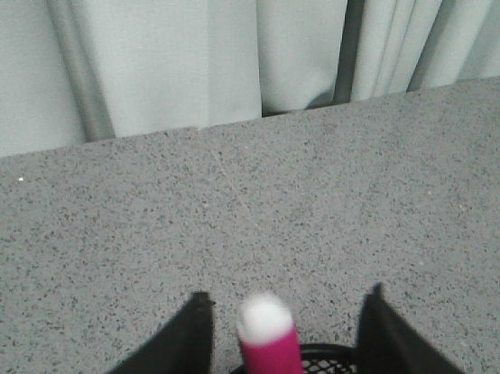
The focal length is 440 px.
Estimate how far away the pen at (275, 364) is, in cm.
11.6
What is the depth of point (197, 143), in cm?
34.9
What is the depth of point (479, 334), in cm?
26.6
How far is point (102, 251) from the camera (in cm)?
26.4
